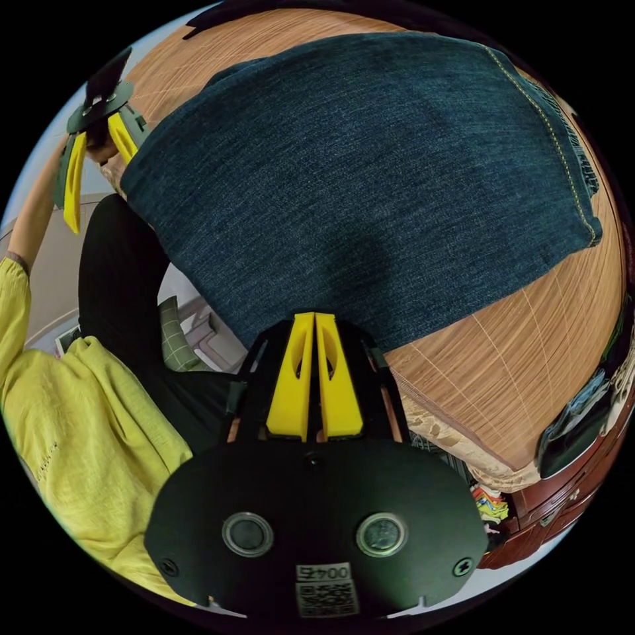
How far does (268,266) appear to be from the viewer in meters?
0.145

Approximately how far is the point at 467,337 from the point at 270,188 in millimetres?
215

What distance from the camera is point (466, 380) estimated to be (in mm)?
157

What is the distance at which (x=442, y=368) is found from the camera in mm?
157

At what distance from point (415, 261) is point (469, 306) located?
0.214ft

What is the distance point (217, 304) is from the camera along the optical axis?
0.550 feet

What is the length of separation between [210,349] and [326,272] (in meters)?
0.840

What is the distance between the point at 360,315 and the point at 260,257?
0.094m

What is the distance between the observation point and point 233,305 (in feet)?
0.540

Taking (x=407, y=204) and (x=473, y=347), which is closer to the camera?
(x=407, y=204)

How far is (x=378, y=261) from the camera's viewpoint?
128 mm

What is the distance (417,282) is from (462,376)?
0.398 ft

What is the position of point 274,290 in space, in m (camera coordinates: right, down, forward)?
(-0.034, -0.027, 0.152)

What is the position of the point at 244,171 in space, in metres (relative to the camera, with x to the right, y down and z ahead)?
(-0.058, -0.124, 0.115)

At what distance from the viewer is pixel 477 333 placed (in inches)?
5.31

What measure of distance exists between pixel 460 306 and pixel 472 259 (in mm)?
41

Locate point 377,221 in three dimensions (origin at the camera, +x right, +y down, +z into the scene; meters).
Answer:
(0.045, -0.073, 0.118)

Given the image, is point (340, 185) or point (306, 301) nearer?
point (340, 185)

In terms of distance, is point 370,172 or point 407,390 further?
point 407,390

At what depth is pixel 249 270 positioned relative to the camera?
0.149 meters

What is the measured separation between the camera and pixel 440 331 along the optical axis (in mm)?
145
